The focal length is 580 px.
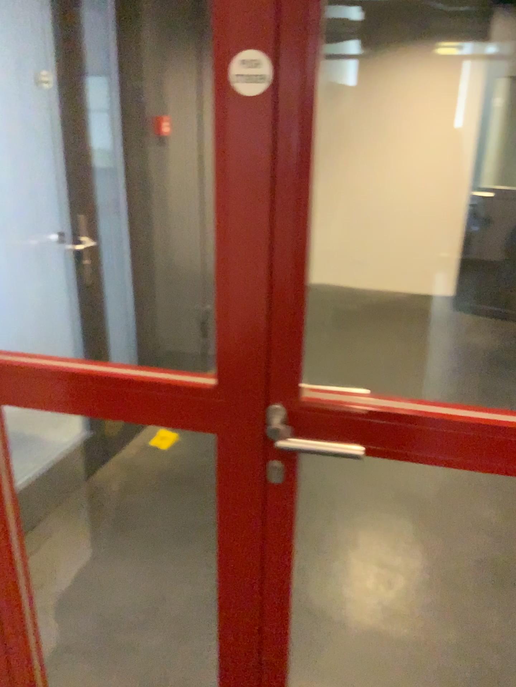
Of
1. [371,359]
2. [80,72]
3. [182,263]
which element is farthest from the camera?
[371,359]

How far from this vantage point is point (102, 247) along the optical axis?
2562 millimetres

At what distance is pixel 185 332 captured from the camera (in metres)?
3.04

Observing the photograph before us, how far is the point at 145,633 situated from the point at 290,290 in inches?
56.3

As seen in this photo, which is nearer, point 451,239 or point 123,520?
point 451,239

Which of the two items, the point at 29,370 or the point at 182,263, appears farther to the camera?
the point at 182,263

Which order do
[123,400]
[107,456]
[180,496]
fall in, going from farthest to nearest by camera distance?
1. [107,456]
2. [180,496]
3. [123,400]

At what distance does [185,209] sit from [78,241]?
723 millimetres

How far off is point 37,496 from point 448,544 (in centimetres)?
153

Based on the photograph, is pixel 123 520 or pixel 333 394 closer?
pixel 333 394

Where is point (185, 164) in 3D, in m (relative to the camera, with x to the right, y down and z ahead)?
(-0.35, -0.84, 2.81)

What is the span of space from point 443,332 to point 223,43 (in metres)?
3.89

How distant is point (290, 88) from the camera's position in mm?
810

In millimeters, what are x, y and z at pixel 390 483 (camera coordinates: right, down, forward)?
(600, 666, 2623)

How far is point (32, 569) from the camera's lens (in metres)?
2.03

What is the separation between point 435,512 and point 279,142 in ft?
6.67

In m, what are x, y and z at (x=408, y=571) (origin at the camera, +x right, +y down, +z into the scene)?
(0.55, 0.86, 2.12)

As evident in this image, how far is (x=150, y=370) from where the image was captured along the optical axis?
3.50ft

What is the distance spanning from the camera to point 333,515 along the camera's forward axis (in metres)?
2.41

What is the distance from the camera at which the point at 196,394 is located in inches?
40.6

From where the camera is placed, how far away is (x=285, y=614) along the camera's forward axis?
46.1 inches

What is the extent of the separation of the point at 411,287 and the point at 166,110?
152 centimetres

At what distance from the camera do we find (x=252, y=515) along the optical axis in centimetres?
109
